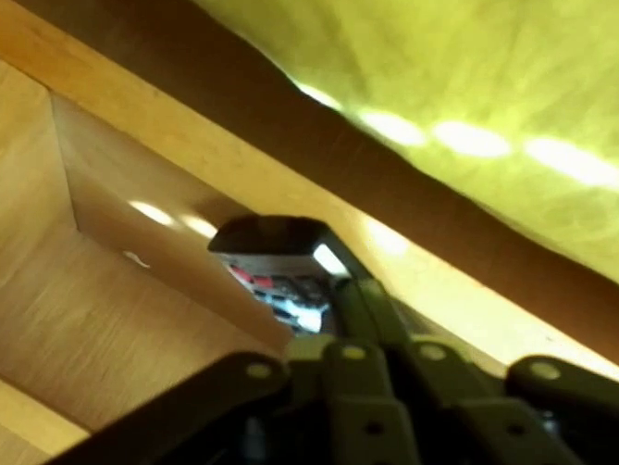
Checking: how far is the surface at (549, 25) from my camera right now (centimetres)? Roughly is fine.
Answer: 16 cm
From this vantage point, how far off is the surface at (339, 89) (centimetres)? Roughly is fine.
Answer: 22 cm
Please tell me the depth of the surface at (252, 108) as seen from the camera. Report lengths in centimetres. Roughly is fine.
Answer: 36 cm
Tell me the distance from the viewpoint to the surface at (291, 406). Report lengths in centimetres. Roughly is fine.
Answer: 12 cm
